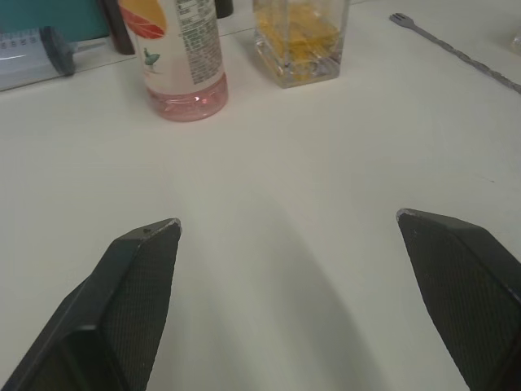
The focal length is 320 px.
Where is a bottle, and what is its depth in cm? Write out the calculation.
Pixel: (177, 48)
Edges: (141, 62), (220, 50)
Size in the image = sqrt((220 - 141)**2 + (62 - 50)**2) = 80 px
Physical size ~ 5.3 cm
Distance from the camera = focal length * physical size / size in the image = 320 * 5.3 / 80 = 21.2 cm
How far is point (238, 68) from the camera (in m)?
0.294
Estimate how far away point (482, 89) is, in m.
0.253
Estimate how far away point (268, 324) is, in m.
0.141
